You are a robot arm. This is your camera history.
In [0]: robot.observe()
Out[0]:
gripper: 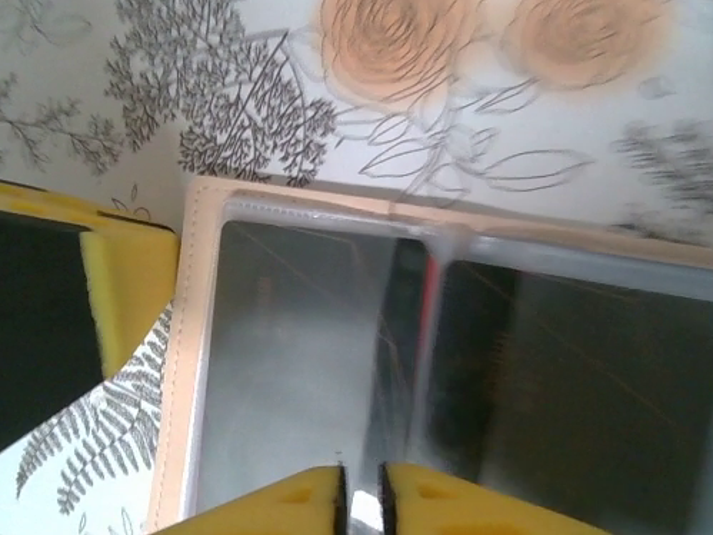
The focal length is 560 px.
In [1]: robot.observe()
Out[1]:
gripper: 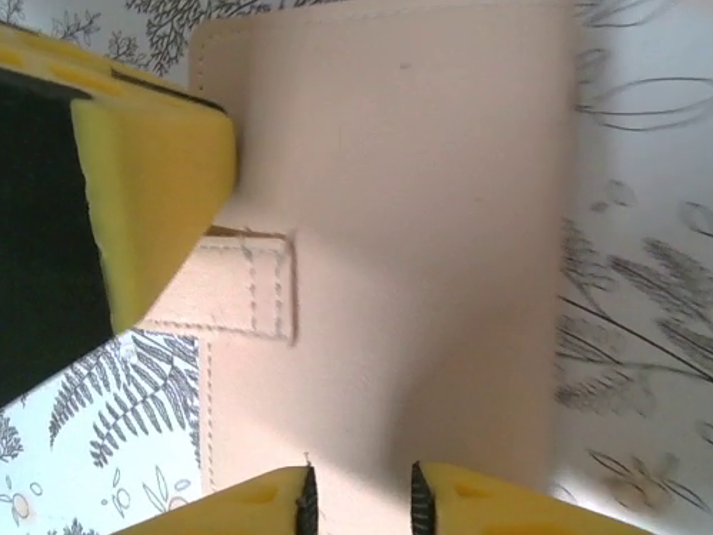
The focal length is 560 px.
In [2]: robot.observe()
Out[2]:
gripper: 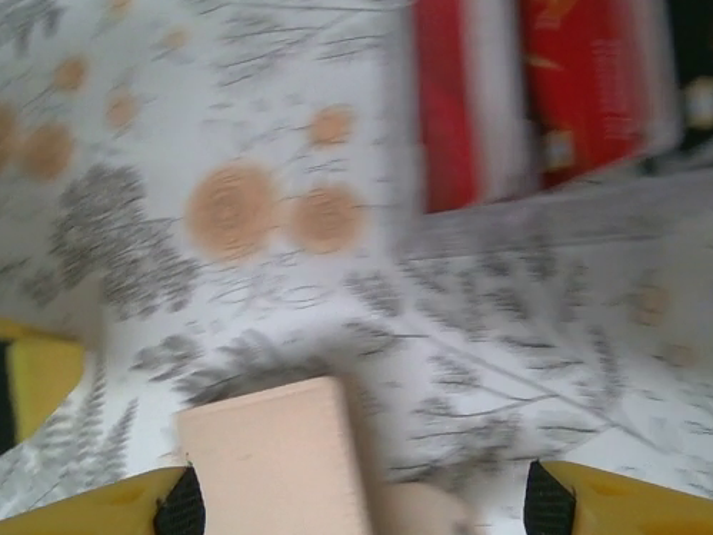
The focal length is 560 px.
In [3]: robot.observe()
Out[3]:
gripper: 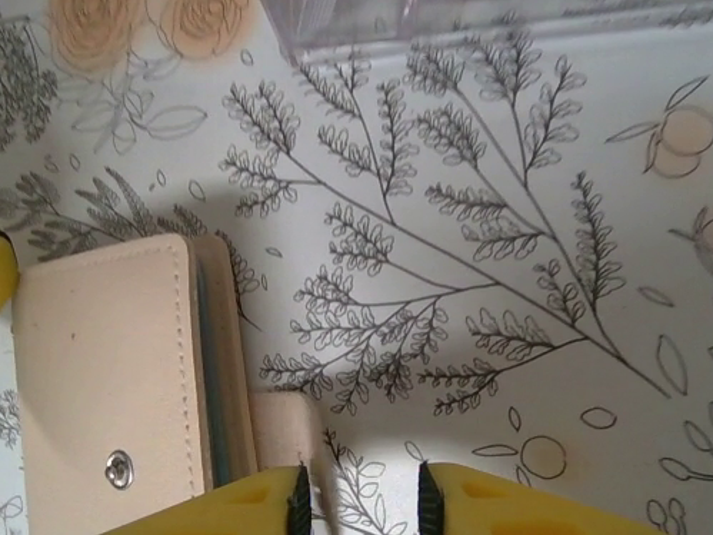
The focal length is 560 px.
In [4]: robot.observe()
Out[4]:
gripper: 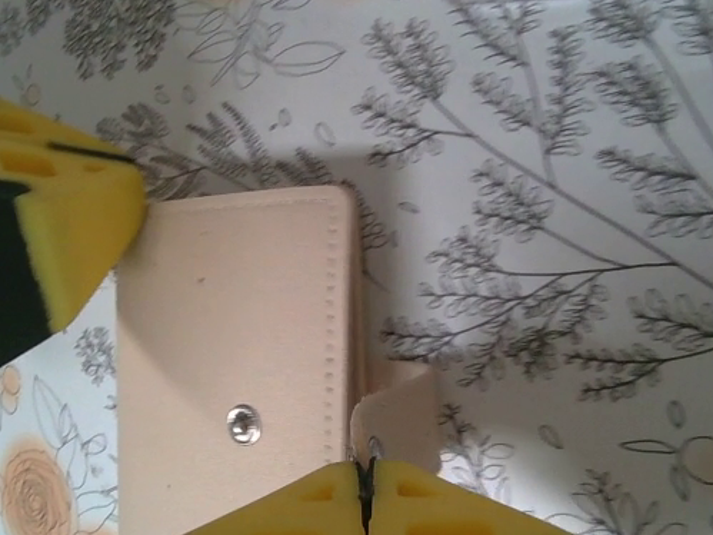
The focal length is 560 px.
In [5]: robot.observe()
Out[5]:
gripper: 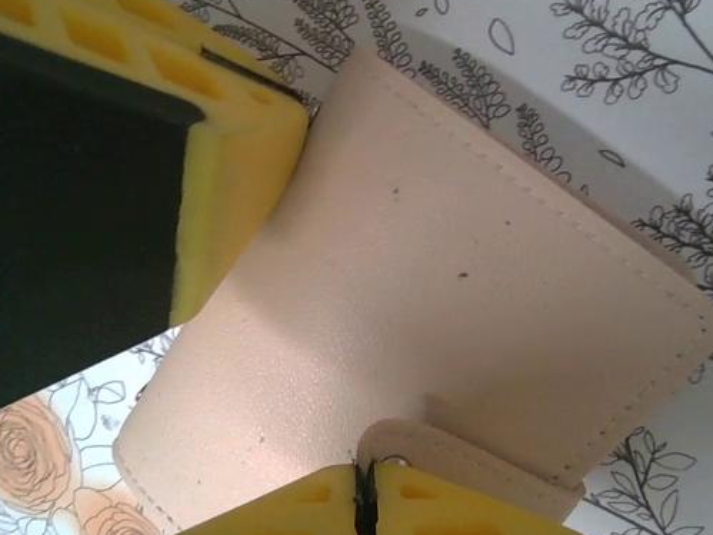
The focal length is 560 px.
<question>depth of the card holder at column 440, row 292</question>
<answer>95 mm.</answer>
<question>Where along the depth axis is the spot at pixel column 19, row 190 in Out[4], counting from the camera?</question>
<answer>103 mm.</answer>
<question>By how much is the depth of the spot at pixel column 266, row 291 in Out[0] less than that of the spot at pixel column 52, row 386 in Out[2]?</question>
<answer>55 mm.</answer>
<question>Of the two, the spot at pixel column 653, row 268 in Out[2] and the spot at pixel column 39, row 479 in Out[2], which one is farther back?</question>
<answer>The spot at pixel column 39, row 479 in Out[2].</answer>
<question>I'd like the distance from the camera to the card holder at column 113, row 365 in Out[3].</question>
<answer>130 mm.</answer>
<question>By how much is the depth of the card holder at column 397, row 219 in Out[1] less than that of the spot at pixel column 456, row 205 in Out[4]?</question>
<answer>21 mm.</answer>
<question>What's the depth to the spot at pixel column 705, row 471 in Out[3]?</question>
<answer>102 mm.</answer>
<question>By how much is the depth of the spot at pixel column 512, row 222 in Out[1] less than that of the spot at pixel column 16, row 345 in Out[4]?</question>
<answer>20 mm.</answer>
